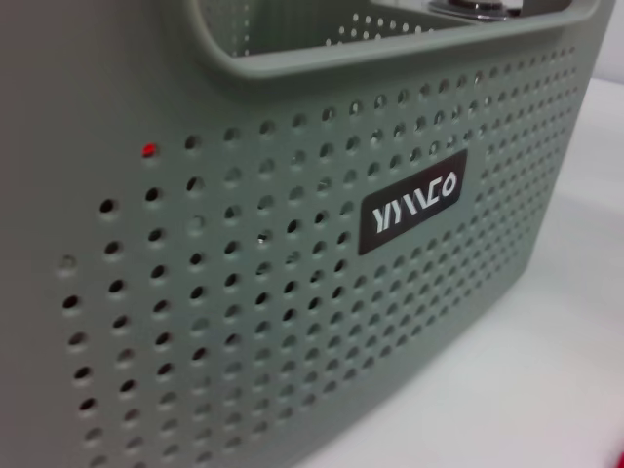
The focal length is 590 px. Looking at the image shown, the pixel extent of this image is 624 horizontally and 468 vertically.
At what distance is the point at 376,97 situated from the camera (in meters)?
0.17

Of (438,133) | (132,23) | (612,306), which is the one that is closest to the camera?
(132,23)

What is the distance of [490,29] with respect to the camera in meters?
0.18

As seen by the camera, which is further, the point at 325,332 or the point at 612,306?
the point at 612,306

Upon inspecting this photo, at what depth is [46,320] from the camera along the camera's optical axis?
0.415 feet

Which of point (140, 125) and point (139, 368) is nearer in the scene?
point (140, 125)

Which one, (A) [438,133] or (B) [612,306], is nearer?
(A) [438,133]

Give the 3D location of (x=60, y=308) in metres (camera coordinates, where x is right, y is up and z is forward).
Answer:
(-0.052, -0.015, 0.127)

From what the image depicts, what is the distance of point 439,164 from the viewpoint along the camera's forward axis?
20.4 centimetres

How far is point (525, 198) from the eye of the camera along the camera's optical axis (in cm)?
28.3

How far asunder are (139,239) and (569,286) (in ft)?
0.98

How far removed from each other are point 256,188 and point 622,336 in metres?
0.26

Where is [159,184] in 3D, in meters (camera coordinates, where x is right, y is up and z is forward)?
(-0.032, 0.012, 0.130)

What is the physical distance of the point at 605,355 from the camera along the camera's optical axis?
11.98 inches

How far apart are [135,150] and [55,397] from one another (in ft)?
0.20

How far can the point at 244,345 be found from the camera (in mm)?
172

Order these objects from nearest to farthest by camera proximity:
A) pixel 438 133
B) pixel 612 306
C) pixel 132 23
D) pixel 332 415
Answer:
pixel 132 23 → pixel 438 133 → pixel 332 415 → pixel 612 306

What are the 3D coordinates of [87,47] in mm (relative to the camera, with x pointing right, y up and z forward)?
(-39, 34, 107)

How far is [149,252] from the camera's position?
5.37 inches

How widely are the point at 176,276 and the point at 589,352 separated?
243mm

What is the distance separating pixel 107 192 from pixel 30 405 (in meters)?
0.05

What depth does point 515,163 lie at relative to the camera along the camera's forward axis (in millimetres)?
256

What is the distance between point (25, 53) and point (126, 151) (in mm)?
27
